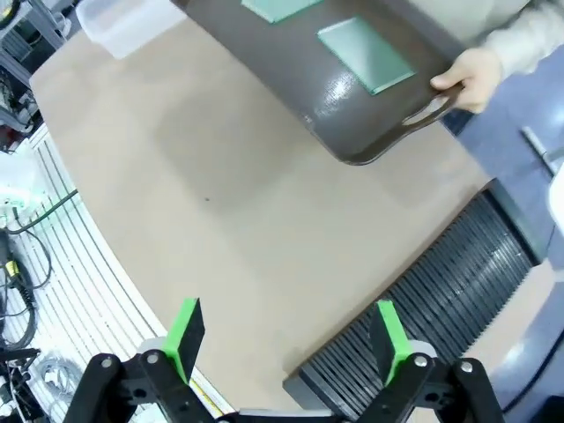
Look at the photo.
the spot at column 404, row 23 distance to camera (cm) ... 39
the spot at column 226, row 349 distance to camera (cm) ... 46
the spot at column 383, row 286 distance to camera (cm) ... 48
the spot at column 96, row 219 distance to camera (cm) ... 51
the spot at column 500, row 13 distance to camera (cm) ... 34
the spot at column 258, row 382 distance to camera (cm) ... 45
